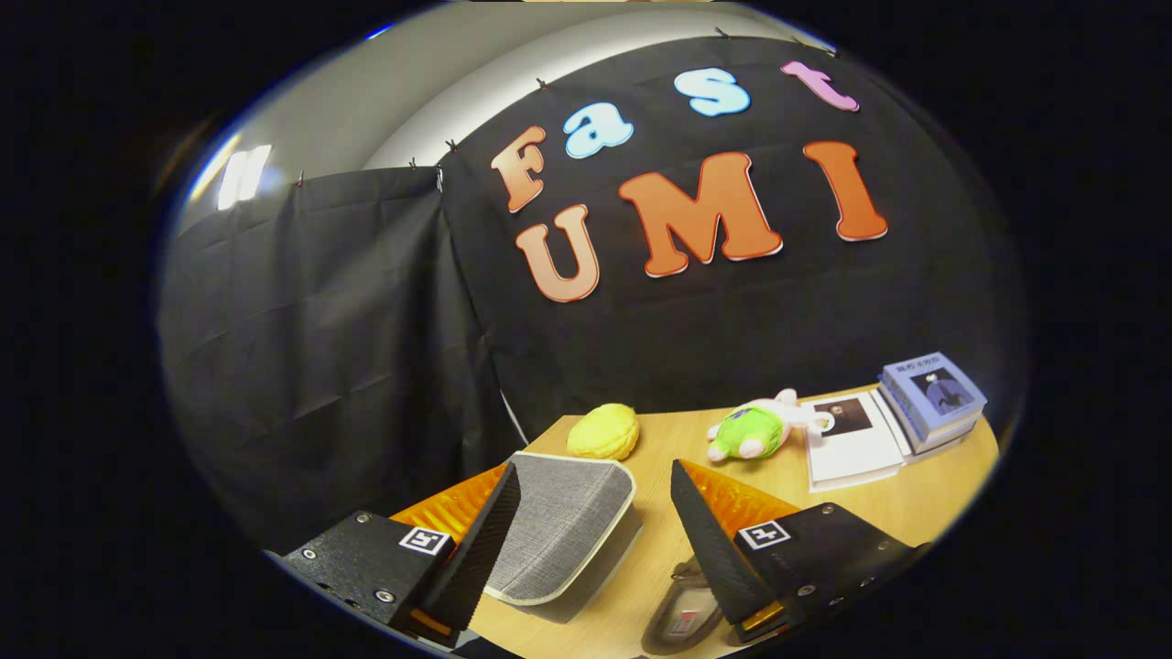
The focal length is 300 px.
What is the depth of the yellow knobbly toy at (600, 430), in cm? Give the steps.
Actual size ≈ 14.5 cm
Opposite edges: (571, 429), (638, 432)
Size in the image = √((638 - 571)² + (432 - 429)²) = 67 px
Distance = focal length × actual size / size in the image = 300 × 14.5 / 67 = 64.9 cm
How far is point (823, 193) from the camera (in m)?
0.479
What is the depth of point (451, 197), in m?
1.092
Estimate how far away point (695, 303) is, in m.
0.755
